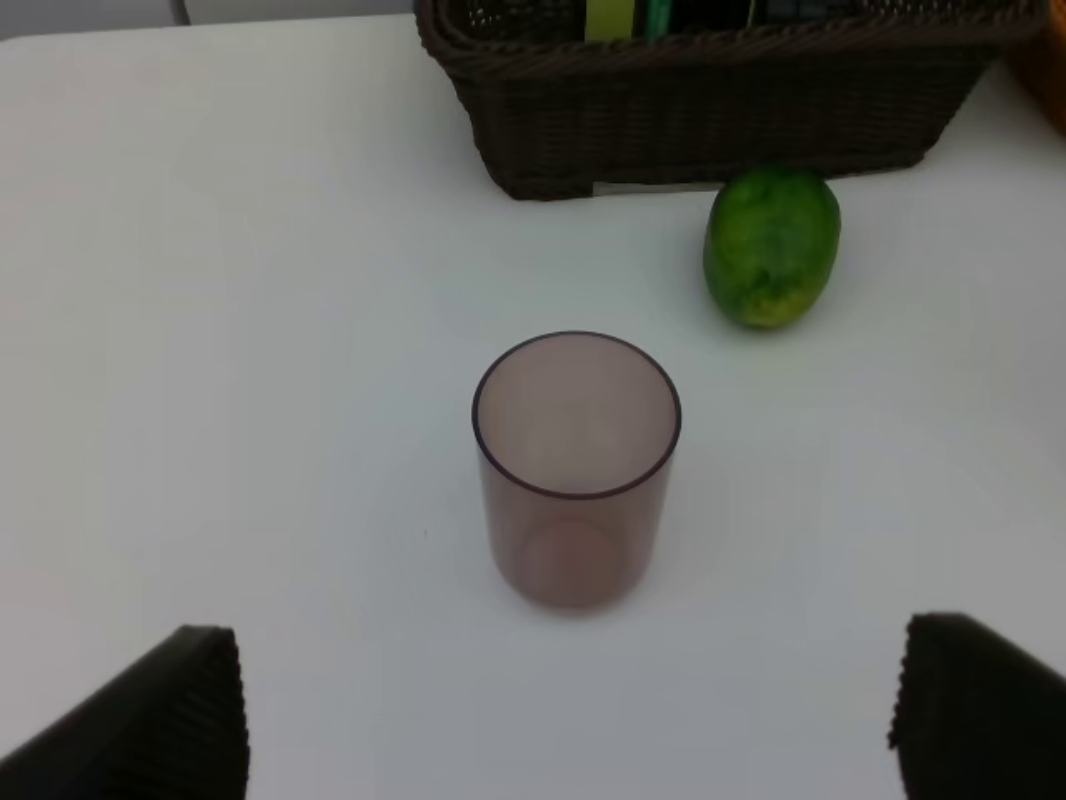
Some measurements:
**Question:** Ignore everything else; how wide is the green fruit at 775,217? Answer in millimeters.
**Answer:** It's about 58mm across.

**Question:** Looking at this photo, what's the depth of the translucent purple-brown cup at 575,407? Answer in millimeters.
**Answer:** Looks like 380mm.

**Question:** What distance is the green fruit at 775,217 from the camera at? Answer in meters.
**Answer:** Depth: 0.451m.

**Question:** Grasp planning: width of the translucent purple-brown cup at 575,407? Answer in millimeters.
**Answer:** Somewhere near 62mm.

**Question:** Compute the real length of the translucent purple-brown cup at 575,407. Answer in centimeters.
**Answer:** Roughly 10.8cm.

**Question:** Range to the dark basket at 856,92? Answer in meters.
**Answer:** 0.499m from the camera.

